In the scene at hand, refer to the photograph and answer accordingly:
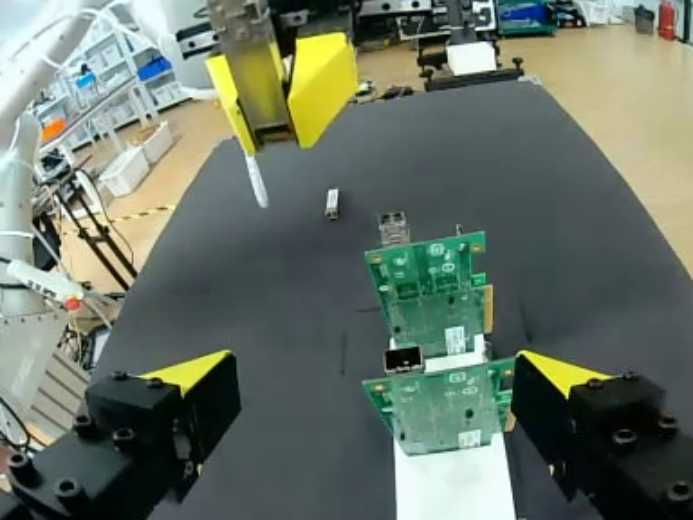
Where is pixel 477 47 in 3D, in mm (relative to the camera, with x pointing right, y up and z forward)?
(766, 1270, 1932)

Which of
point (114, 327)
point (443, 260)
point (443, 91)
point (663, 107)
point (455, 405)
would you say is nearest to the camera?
point (455, 405)

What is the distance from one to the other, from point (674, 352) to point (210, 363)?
13.13 inches

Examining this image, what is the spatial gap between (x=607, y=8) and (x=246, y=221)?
179.92 inches

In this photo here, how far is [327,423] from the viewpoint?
0.958ft

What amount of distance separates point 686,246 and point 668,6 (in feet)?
11.298

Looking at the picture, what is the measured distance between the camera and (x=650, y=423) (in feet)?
0.177

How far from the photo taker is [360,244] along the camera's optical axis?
1.415ft

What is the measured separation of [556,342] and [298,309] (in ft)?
0.814

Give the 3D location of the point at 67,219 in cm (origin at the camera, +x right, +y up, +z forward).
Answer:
(-259.9, 29.4, 282.2)

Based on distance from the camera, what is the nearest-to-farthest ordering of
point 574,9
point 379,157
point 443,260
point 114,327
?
point 443,260 → point 114,327 → point 379,157 → point 574,9

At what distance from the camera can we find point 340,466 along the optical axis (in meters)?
0.262

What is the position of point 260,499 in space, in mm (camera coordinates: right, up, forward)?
(-73, -191, 256)

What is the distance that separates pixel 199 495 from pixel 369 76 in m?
3.022

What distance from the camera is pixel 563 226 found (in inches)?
14.10

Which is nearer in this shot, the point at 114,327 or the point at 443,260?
the point at 443,260

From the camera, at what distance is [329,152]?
60.1cm

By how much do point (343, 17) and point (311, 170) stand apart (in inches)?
17.12

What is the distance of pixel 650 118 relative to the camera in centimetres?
157.8

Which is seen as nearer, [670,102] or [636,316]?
[636,316]

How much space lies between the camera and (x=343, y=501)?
9.50 inches

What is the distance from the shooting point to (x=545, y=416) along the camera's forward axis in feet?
0.256

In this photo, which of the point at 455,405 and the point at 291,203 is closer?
the point at 455,405
